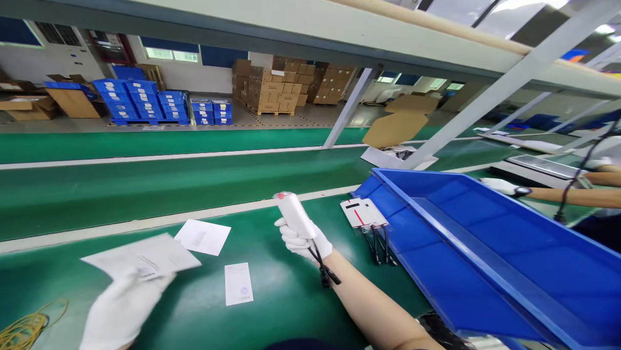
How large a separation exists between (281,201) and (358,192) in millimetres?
401

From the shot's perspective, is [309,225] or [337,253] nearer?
[309,225]

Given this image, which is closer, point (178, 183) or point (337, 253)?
point (337, 253)

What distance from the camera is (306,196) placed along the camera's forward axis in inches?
25.40

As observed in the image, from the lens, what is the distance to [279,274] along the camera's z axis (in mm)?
367

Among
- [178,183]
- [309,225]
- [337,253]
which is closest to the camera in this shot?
[309,225]

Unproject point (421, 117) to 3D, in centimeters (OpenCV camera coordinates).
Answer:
(55.0, -40.7, 106.7)

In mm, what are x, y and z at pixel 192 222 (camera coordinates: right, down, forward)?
(-329, 183, 374)

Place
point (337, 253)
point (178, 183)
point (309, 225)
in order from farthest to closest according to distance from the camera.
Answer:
point (178, 183), point (337, 253), point (309, 225)

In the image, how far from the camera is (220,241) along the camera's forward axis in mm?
366

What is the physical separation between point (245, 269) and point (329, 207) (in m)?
0.38

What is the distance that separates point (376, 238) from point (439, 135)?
49.7cm

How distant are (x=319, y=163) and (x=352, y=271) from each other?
706 millimetres

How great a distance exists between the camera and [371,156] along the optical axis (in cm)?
102.5

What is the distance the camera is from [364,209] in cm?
59.6

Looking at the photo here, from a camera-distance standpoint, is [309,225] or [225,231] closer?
[309,225]

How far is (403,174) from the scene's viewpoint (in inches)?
26.53

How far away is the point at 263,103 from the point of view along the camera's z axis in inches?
132.13

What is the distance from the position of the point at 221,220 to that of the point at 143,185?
13.61 inches

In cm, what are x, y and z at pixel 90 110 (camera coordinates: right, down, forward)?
(-326.2, -133.0, 148.7)

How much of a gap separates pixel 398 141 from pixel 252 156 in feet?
2.73

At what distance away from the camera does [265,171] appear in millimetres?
722

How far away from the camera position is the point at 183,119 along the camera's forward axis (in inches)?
90.22
